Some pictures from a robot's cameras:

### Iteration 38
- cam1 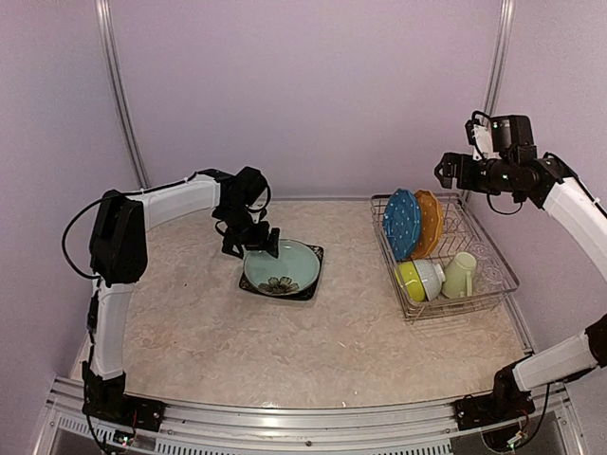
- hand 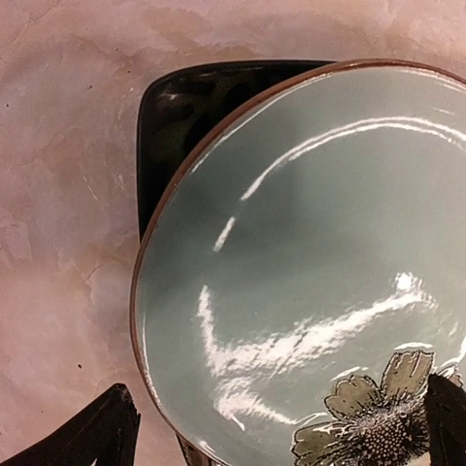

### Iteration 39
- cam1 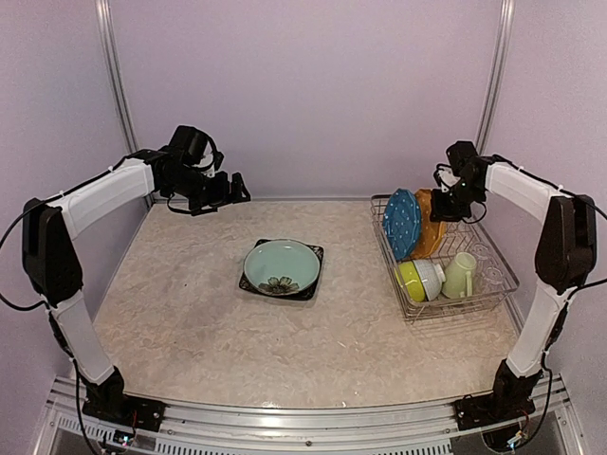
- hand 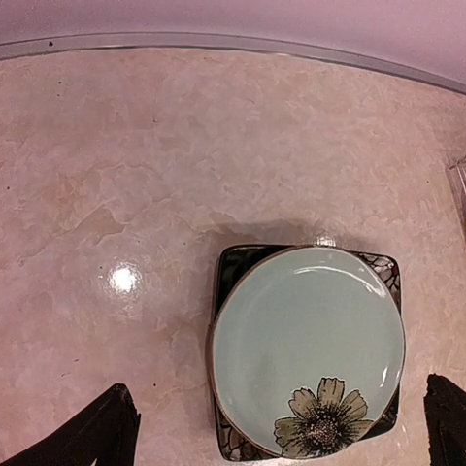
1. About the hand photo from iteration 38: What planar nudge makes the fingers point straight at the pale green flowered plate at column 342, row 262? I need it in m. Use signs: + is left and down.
(-0.024, -0.021)
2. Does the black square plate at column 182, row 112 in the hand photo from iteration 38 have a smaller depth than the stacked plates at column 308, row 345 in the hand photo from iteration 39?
yes
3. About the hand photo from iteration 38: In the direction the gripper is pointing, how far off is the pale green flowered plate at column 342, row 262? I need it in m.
0.047
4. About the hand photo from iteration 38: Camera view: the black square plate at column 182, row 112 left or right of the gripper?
left
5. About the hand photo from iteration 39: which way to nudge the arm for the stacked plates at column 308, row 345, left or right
right
